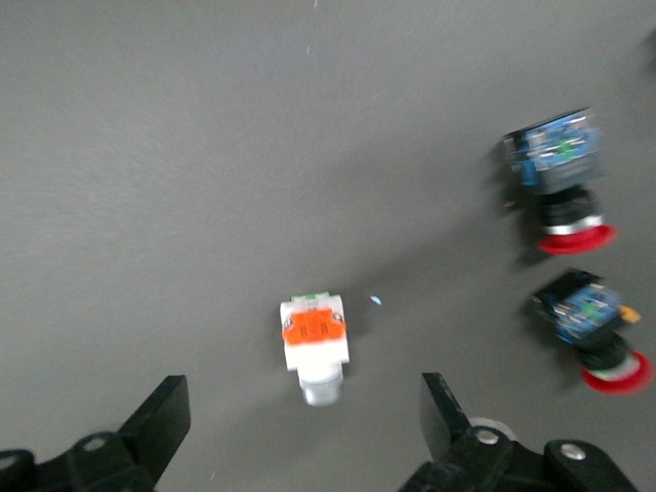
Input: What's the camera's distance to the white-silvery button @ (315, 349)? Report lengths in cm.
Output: Approximately 23 cm
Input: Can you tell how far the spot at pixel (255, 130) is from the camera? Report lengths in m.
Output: Approximately 0.23 m
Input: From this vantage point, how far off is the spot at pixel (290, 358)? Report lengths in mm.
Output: Approximately 230 mm
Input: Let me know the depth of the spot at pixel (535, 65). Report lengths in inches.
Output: Approximately 9 in
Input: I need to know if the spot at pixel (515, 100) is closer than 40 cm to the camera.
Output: Yep
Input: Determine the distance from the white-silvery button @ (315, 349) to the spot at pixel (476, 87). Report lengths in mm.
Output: Approximately 181 mm
